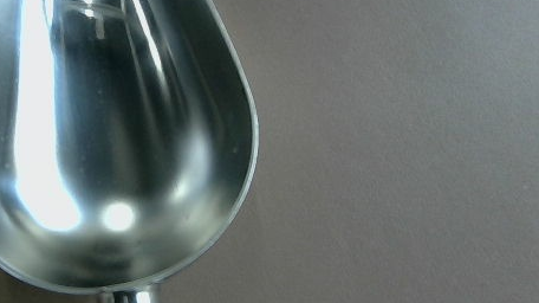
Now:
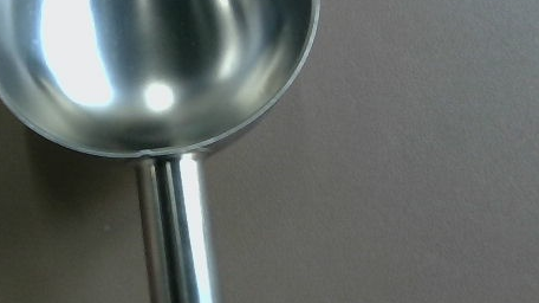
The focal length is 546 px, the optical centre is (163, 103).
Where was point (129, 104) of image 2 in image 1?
[93, 224]
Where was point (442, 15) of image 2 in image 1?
[384, 124]
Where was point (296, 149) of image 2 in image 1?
[253, 255]
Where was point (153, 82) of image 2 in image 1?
[114, 202]
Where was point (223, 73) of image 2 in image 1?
[178, 196]
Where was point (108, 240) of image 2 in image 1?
out of view
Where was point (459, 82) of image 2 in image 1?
[402, 187]
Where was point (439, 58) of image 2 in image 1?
[382, 165]
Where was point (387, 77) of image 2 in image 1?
[335, 184]
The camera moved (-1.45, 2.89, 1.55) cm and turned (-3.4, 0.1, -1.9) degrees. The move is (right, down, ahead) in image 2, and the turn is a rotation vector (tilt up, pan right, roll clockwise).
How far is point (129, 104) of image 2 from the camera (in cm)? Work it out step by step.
Same point in image 1: (93, 224)
Lens distortion: small
With the camera's turn undone = (93, 224) rotated by (3.4, -0.1, 1.9) degrees = (89, 188)
Disparity in y = 188 - 104 = 84 px
Pixels from centre = 188 - 103 = 85 px
Depth = (focal length * move down - pixels from centre * move ahead) / disparity = (546 * 2.89 - 85 * 1.55) / 84 = (1577.94 - 131.75) / 84 = 1446.19 / 84 = 17.2 cm
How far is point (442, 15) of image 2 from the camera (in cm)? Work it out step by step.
Same point in image 1: (384, 124)
Lens distortion: small
With the camera's turn undone = (384, 124) rotated by (3.4, -0.1, 1.9) degrees = (382, 99)
Disparity in y = 99 - 15 = 84 px
Pixels from centre = 99 - 103 = -4 px
Depth = (focal length * move down - pixels from centre * move ahead) / disparity = (546 * 2.89 - (-4) * 1.55) / 84 = (1577.94 - (-6.2)) / 84 = 1584.14 / 84 = 18.9 cm
